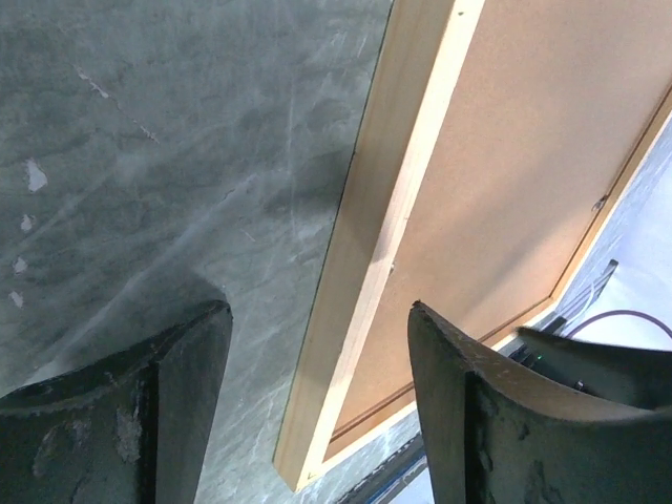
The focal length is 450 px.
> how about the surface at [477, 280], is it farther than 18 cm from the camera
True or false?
true
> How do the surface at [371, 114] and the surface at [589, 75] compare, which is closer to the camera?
the surface at [371, 114]
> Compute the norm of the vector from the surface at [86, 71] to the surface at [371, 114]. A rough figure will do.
roughly 8 cm
